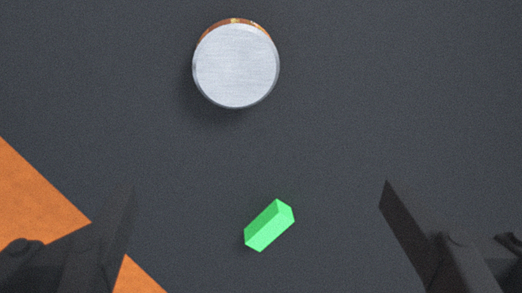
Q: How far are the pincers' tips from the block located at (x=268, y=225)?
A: ~348 millimeters
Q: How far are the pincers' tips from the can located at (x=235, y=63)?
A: ~236 millimeters
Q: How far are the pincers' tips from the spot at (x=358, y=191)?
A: ~382 millimeters
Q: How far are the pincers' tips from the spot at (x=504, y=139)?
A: ~446 millimeters
